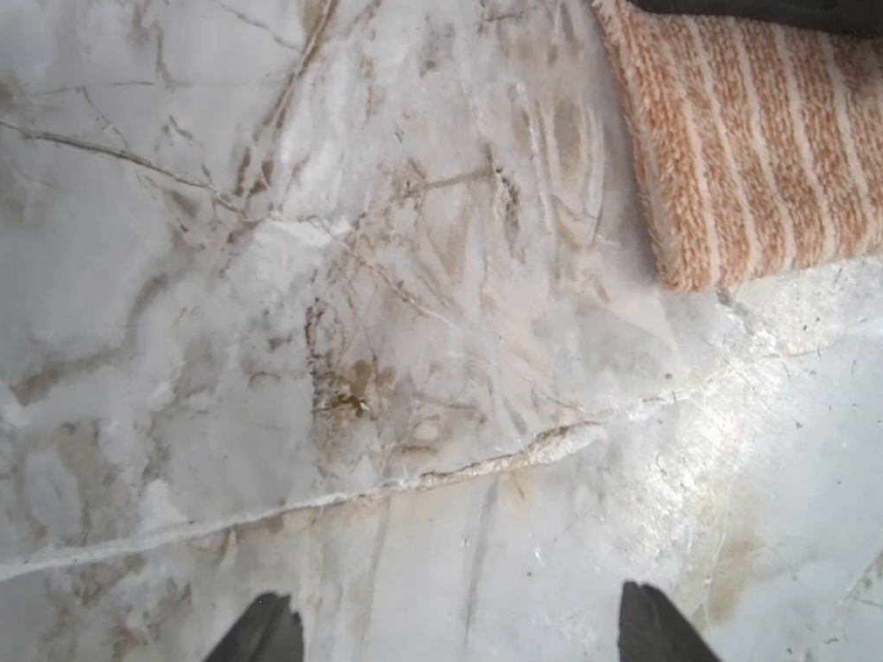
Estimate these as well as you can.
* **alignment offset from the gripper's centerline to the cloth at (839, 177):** right 5.0 in and up 1.1 in
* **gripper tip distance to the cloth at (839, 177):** 7.2 in
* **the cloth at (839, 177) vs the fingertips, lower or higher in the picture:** higher
